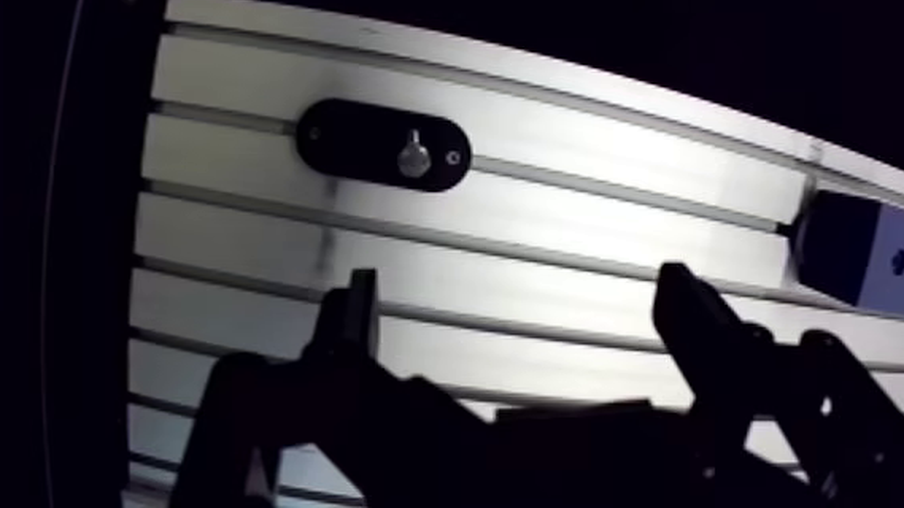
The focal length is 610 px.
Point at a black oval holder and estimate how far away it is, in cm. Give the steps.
Pixel: (347, 138)
Edges: (295, 130), (470, 161)
Apparent size = √((470 - 295)² + (161 - 130)²) = 178 px
Physical size ≈ 10.5 cm
Distance = focal length · physical size / apparent size = 610 · 10.5 / 178 = 36.0 cm
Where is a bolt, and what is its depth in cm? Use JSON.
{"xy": [413, 154], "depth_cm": 31.4}
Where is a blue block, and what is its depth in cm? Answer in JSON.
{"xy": [849, 242], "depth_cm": 34.7}
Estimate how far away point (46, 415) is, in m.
0.376
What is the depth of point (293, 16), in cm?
35.1
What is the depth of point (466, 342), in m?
0.387
